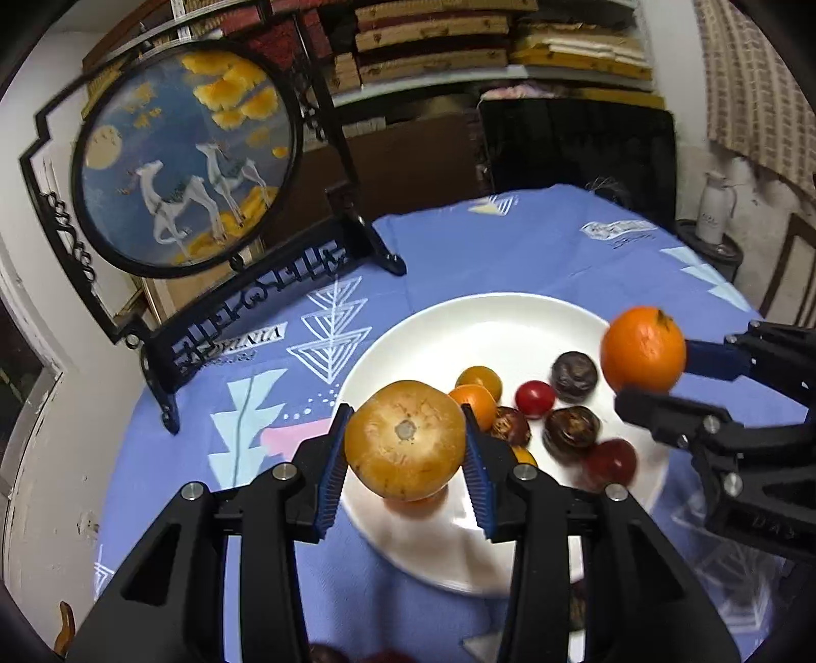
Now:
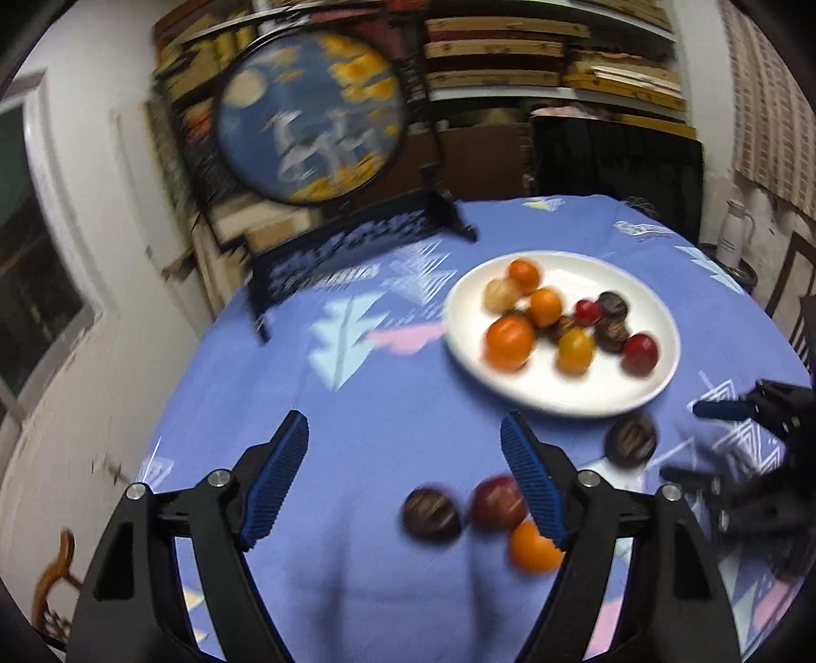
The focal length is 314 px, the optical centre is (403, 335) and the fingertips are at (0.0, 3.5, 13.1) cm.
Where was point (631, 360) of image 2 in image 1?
[597, 478]
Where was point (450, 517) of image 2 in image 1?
out of view
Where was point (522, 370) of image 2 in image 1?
[436, 504]
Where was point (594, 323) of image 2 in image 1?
[546, 415]
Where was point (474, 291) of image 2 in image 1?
[384, 368]
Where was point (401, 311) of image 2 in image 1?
[300, 399]
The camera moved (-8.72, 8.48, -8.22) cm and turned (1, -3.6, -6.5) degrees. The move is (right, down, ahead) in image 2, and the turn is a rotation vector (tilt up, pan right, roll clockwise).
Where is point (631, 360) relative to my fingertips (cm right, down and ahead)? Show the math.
Match in image 1: (597, 478)
Lens distortion: too large to triangulate
Estimated depth ≈ 22.8 cm
Right of the camera ≈ 20.5 cm
Down from the camera ≈ 2.2 cm
From the fingertips = (right, down, depth) − fingertips = (20.5, 2.2, 22.8) − (0.0, 3.5, 13.1) = (20.5, -1.3, 9.7) cm
Between the fingers? no
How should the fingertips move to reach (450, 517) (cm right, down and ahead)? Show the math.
Match in image 1: out of view, so can't triangulate
Estimated depth ≈ 17.5 cm
Right of the camera ≈ 3.0 cm
Down from the camera ≈ 11.7 cm
From the fingertips = (right, down, depth) − fingertips = (3.0, 11.7, 17.5) − (0.0, 3.5, 13.1) = (3.0, 8.2, 4.4) cm
Between the fingers? no
